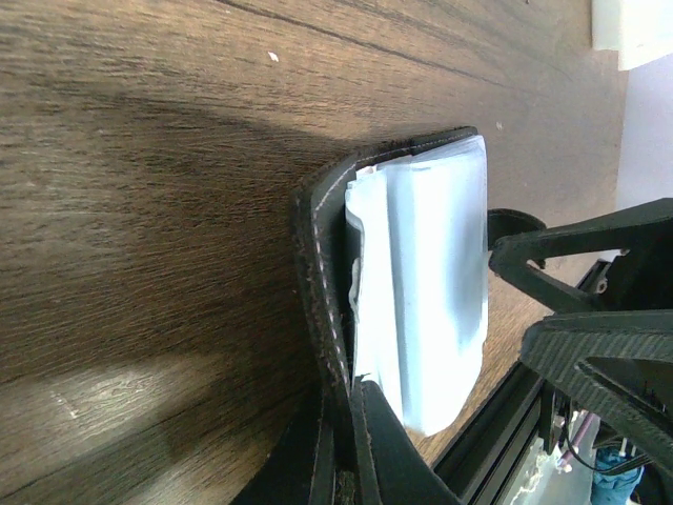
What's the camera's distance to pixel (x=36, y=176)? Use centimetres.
About 6.4 centimetres from the camera.
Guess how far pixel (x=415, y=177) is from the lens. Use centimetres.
Roughly 12.0 centimetres from the viewpoint.
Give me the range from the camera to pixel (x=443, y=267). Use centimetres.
Pixel (x=443, y=267) sits about 13.7 centimetres away.
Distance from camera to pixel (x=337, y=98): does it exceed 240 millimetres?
No.
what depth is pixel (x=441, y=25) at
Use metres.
Close to 0.156 metres.
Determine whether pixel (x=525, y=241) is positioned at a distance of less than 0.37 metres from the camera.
Yes.
